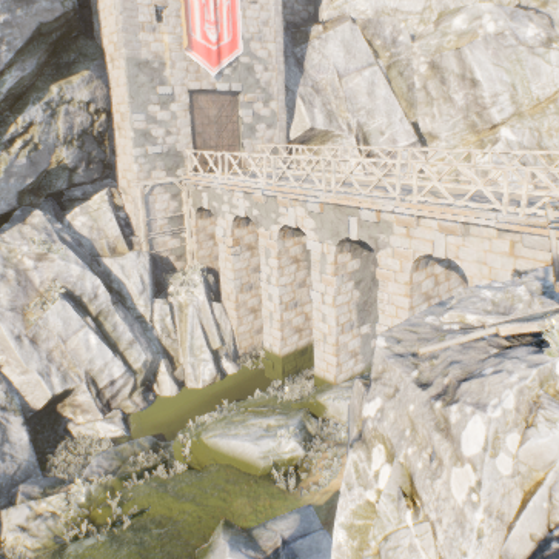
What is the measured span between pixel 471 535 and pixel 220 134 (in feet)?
75.1

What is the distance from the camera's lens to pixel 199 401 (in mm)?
20461

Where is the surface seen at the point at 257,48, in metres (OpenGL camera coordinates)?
(-1.10, 11.96, -24.01)

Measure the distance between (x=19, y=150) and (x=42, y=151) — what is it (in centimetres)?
100

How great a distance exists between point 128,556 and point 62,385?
771 centimetres

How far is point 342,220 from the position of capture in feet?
53.0

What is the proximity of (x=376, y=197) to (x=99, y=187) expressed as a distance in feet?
45.2

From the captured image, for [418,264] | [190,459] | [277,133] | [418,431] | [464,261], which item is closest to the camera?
[418,431]

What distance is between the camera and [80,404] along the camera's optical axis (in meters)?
18.8

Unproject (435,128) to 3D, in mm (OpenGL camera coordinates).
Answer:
(9460, 9253, -28998)

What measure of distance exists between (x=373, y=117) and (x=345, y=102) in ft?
6.25

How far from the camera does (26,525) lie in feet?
46.4

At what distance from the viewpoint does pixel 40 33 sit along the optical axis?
733 inches

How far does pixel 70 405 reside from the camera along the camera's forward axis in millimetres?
18820

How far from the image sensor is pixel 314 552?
11782 millimetres

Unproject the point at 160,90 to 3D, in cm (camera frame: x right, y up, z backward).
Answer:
(-532, 855, -2111)

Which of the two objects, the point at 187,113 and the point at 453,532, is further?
the point at 187,113

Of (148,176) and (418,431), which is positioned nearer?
(418,431)

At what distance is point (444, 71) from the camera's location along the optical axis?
94.0ft

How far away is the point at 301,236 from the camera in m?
19.8

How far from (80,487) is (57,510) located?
0.74m

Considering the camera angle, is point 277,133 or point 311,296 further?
point 277,133

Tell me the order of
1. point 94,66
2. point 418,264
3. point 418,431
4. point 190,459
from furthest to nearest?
point 94,66 → point 190,459 → point 418,264 → point 418,431
